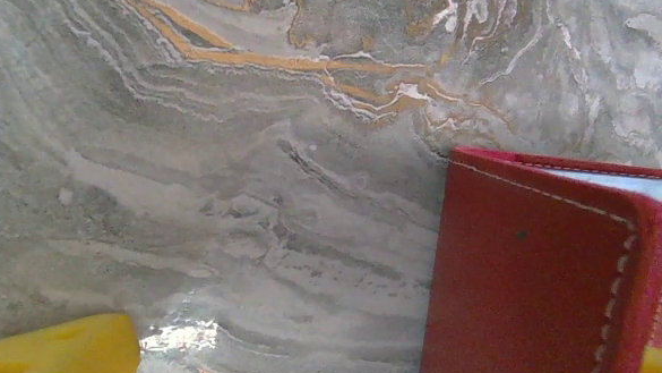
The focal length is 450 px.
Cam view up-or-down from the gripper axis for the red wallet:
up
L/R offset from the gripper to the red wallet:
right: 40 mm
